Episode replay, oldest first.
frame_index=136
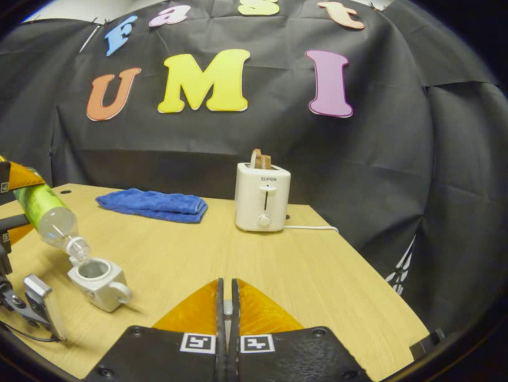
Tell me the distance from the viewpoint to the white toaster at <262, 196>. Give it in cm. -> 46.0 centimetres
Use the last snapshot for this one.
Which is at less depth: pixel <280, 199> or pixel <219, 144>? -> Pixel <280, 199>
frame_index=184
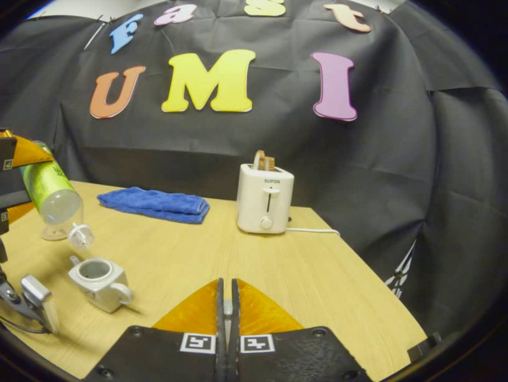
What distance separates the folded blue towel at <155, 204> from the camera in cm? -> 51.7 centimetres
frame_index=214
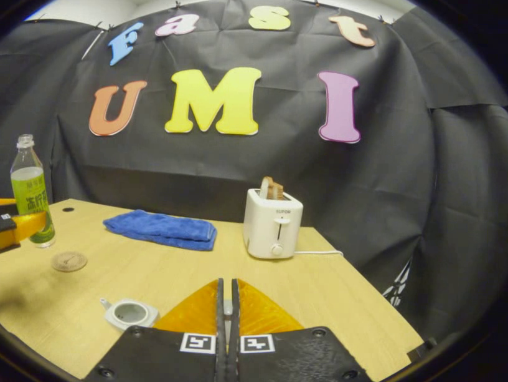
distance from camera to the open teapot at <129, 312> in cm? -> 17.4 centimetres
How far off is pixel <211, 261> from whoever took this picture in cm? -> 44.7 centimetres
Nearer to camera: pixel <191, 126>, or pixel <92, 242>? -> Pixel <92, 242>
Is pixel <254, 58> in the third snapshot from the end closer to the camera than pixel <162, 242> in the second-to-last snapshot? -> No
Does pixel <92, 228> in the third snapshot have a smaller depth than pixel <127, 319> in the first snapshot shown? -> No
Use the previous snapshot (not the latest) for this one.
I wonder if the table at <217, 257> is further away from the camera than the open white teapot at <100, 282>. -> Yes
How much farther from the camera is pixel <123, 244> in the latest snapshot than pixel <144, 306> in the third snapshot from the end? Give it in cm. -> 23.7 centimetres
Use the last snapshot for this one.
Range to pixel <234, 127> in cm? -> 65.0 centimetres
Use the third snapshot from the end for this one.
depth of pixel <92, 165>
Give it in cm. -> 66.9 centimetres
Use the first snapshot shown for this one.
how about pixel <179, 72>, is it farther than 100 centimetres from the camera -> No
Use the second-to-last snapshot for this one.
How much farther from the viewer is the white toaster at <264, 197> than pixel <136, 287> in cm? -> 23.6 centimetres
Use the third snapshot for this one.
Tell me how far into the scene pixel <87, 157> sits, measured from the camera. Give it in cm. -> 64.4 centimetres
